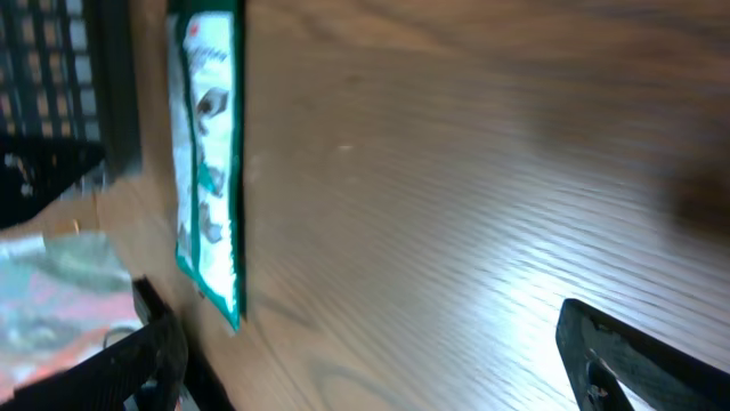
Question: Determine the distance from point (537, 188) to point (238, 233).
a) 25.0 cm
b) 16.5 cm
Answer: a) 25.0 cm

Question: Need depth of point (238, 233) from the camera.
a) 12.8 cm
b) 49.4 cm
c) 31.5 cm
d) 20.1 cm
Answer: c) 31.5 cm

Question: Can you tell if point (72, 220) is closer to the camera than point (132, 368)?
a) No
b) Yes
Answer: a) No

